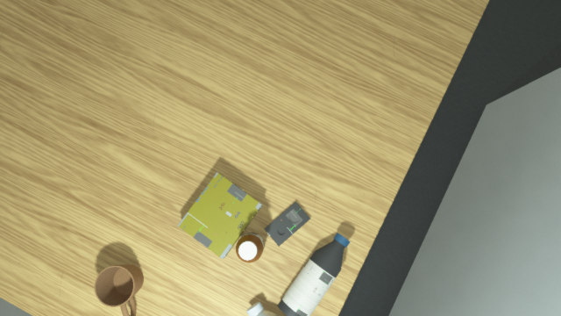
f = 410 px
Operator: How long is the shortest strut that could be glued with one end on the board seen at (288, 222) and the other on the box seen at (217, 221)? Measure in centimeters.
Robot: 2.9
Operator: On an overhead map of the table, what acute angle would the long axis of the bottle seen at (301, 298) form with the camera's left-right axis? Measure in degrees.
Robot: 54
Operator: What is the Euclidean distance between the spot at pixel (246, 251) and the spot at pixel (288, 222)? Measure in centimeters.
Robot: 14.4
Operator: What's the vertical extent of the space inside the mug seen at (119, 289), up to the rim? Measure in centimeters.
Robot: 6.5
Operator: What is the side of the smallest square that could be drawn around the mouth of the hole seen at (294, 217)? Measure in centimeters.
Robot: 2.2
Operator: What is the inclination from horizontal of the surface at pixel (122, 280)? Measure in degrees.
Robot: 0
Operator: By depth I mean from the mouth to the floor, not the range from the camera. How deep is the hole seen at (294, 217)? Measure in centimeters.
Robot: 0.4
